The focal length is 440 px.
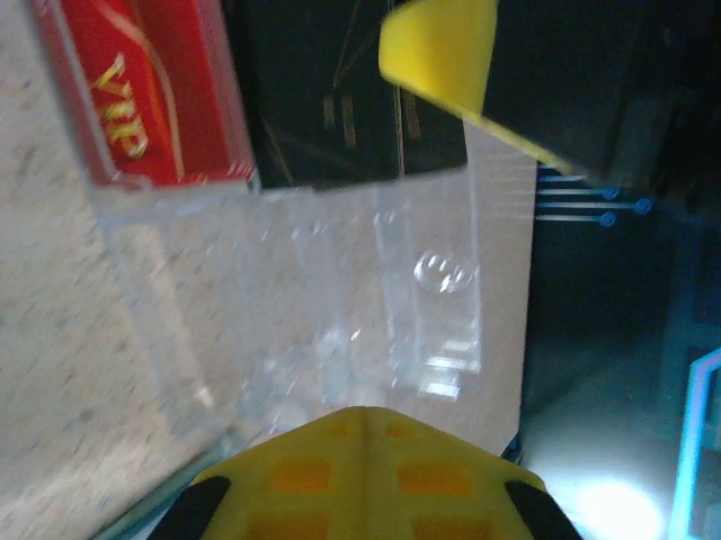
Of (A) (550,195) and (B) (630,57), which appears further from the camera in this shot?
(A) (550,195)

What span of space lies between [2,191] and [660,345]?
0.678 meters

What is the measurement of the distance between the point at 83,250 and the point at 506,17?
0.491 ft

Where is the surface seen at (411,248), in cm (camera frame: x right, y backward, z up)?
(4.0, -34.1, 1.7)

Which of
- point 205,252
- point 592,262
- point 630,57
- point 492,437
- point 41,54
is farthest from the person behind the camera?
point 592,262

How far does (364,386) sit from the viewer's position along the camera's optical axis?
30.6 cm

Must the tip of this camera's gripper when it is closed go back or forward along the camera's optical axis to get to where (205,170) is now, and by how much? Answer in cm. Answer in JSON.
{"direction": "forward", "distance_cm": 4.6}

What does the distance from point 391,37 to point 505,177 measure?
41.0 centimetres

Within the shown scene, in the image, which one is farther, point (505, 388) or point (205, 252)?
point (505, 388)

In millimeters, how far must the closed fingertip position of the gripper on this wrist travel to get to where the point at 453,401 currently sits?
372

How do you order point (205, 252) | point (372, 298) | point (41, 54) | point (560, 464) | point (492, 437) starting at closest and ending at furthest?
point (41, 54)
point (205, 252)
point (372, 298)
point (492, 437)
point (560, 464)

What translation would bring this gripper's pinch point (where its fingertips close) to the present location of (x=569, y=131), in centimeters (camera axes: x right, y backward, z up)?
(4.8, -0.9, 6.7)

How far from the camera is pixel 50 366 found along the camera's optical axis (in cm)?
14.7

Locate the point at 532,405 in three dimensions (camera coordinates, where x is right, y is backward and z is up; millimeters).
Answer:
(266, -675, -211)

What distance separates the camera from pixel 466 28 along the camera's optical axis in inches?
4.05

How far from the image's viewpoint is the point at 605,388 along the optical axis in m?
0.612

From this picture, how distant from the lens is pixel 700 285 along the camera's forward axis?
21.22 inches

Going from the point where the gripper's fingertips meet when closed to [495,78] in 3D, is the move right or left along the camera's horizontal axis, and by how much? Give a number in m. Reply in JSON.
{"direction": "right", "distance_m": 0.031}

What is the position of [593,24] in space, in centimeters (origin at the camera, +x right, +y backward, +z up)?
(5.1, -9.5, 5.4)

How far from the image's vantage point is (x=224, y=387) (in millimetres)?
208

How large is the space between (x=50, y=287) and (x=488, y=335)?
0.446 metres

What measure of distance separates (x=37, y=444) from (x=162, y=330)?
5.5 centimetres

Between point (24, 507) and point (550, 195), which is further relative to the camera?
point (550, 195)

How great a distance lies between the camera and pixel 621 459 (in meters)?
0.610

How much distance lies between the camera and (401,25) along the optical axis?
0.392 ft

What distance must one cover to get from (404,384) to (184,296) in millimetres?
217

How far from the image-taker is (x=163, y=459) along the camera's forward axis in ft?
0.608
